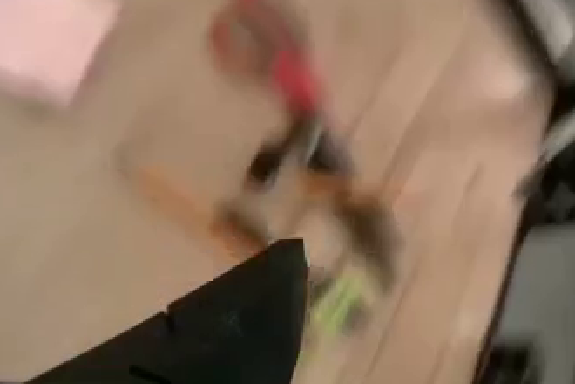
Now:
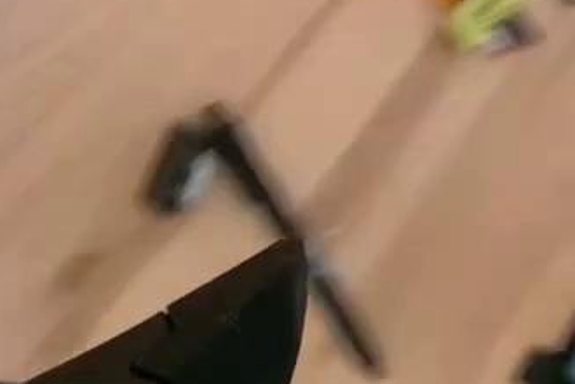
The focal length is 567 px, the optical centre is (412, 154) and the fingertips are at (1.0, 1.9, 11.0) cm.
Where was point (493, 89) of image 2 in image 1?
[344, 361]
